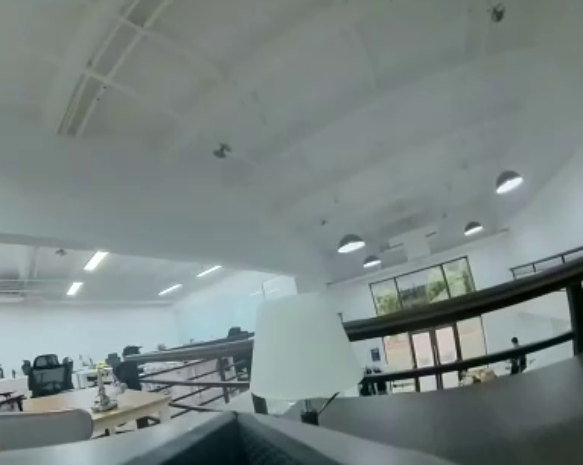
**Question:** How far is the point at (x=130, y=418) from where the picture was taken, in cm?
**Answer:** About 70.7 cm from the camera.

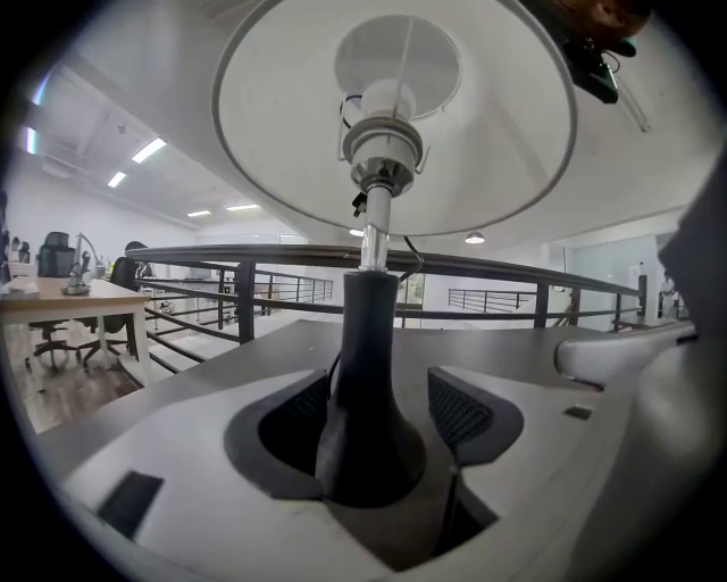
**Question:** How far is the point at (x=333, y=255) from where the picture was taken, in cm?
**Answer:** About 59.1 cm from the camera.

